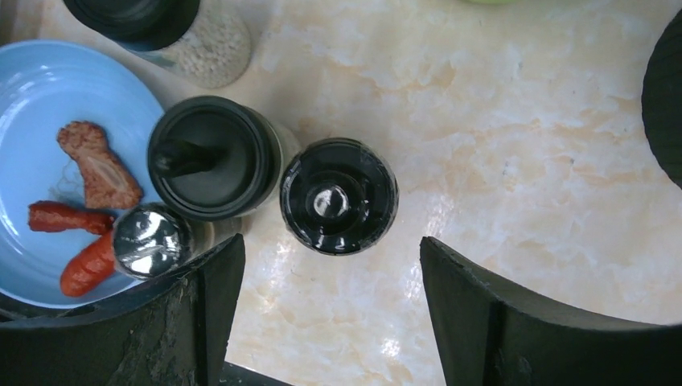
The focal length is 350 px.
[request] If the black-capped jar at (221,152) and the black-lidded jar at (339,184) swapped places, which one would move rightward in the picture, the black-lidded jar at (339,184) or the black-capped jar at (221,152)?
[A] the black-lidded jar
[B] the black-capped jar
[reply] [B]
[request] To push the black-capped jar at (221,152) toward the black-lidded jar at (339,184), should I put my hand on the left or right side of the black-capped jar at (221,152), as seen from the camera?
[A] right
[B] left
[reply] [B]
